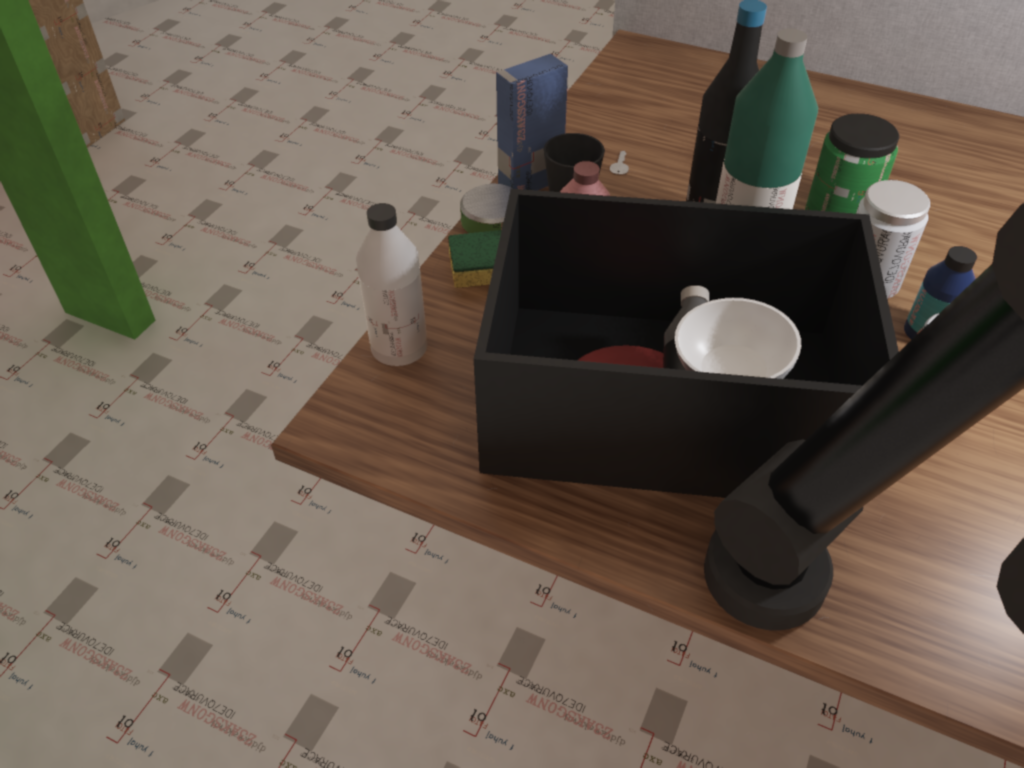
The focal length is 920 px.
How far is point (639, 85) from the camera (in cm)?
147.8
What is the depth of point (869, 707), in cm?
153.0
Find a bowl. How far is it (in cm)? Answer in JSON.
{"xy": [738, 339], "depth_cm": 94.3}
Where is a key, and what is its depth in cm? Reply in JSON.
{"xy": [619, 166], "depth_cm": 132.1}
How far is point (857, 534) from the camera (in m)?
0.904
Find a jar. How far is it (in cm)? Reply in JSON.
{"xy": [852, 162], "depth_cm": 113.3}
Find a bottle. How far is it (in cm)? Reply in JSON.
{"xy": [391, 290], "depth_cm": 97.7}
